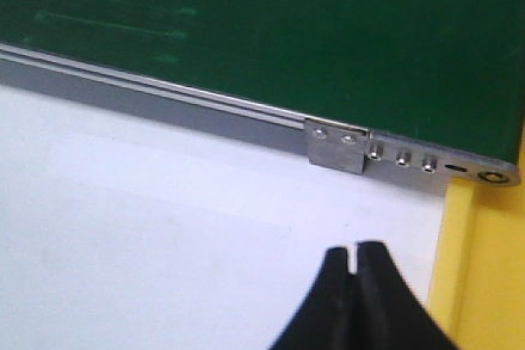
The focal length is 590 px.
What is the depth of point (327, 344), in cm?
7.9
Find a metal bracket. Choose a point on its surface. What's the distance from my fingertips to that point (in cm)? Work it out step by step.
Where the fingertips would meet: at (365, 292), depth: about 11.7 cm
Metal bracket: at (334, 145), depth: about 31.8 cm
Ahead = object depth - fingertip depth = 31.8 - 11.7 = 20.1 cm
Right of the fingertips: about -1.1 cm
Down from the fingertips: about -2.4 cm
Straight-line distance = sqrt(ahead^2 + right^2 + down^2) = sqrt(20.1^2 + (-1.1)^2 + (-2.4)^2) = 20.3 cm
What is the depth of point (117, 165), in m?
0.36
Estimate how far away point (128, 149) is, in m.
0.36
